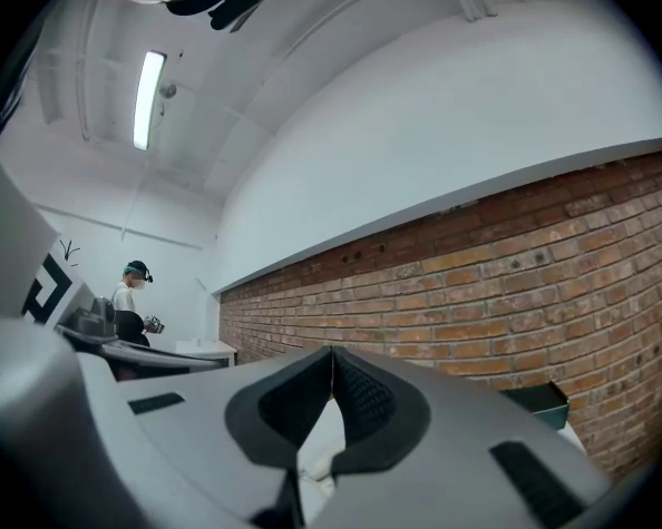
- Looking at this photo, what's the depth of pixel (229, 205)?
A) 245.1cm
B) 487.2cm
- A)
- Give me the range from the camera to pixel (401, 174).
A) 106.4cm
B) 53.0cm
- B)
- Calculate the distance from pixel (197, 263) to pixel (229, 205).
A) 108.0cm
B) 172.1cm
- A)
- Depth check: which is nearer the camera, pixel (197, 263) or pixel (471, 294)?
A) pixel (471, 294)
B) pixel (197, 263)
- A)
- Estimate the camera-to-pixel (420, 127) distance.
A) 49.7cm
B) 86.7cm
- A)
